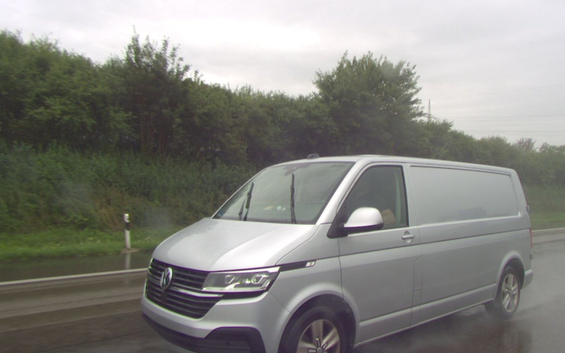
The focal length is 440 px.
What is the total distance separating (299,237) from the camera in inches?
146

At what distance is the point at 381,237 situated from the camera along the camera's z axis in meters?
3.84

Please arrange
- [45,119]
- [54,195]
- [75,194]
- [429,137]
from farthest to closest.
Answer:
[429,137], [45,119], [75,194], [54,195]

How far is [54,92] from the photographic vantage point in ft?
58.7

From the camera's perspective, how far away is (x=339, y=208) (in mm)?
3699

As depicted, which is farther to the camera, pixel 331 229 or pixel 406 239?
pixel 406 239

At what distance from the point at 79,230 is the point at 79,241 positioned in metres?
1.03

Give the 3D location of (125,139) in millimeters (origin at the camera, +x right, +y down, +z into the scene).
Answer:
(-7546, -1710, 21645)

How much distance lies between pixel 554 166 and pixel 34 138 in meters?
51.0

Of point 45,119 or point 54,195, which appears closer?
point 54,195

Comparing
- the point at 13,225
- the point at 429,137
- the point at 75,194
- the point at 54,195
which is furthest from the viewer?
the point at 429,137

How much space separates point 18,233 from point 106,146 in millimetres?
6887

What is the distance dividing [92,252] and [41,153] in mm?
5637

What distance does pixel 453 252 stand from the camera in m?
4.49

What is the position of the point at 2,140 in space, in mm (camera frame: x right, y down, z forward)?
(-10664, -1297, 17246)

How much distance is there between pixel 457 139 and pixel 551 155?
2328 centimetres

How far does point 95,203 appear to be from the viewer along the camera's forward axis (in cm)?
1604

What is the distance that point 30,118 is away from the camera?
1735 cm

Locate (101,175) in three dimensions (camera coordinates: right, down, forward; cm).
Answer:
(-708, -2, 1754)

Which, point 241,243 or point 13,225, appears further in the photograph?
point 13,225

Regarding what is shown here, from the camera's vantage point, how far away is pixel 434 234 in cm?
428

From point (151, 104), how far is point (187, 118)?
1.75 metres

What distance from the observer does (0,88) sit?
17.0 m
